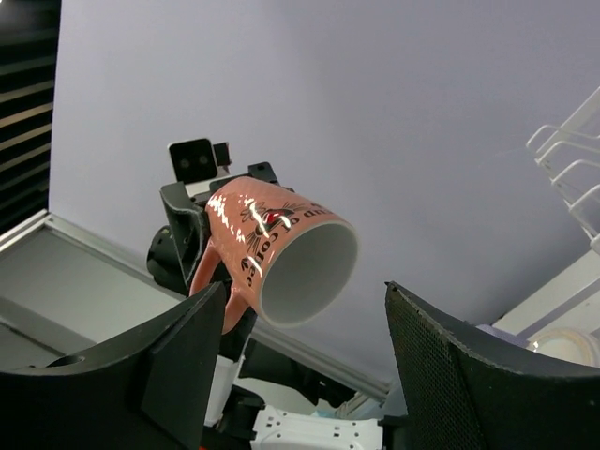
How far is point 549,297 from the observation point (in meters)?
0.580

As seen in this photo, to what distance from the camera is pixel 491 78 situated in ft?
1.594

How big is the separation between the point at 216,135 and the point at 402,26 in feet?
1.096

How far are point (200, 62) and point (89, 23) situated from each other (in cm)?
18.8

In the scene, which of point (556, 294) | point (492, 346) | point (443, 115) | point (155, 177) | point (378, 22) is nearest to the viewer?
point (492, 346)

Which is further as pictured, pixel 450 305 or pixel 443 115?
pixel 450 305

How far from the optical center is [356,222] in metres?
0.663

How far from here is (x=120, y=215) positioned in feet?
2.571

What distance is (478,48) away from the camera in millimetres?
469

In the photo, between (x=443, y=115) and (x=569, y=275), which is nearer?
(x=443, y=115)

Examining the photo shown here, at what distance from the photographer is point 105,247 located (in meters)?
0.836

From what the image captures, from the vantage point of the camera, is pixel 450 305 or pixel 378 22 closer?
pixel 378 22

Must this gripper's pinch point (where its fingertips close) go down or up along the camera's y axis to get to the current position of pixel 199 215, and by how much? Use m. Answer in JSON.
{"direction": "up", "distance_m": 0.028}

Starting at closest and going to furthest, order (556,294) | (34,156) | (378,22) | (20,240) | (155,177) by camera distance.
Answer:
(378,22) → (556,294) → (155,177) → (20,240) → (34,156)

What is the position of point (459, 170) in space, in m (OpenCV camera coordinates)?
(0.235, -0.094, 0.568)

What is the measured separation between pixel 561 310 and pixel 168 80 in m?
0.650

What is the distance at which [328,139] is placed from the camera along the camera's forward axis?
586 mm

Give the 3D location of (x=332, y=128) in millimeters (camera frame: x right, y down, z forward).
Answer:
(39, -159, 576)

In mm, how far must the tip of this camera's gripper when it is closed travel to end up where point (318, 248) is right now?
52

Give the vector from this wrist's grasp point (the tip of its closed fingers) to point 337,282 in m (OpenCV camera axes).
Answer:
(0.018, 0.011, 0.058)

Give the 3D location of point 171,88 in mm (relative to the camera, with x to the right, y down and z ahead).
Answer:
(-223, -232, 598)

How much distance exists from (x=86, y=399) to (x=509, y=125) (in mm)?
585

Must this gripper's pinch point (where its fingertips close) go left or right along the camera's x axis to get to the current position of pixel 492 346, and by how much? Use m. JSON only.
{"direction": "right", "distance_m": 0.043}

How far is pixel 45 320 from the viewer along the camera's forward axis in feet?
7.051

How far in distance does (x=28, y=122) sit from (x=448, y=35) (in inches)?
93.66

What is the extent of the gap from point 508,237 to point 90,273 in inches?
100.53

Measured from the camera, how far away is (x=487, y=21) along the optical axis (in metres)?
0.451
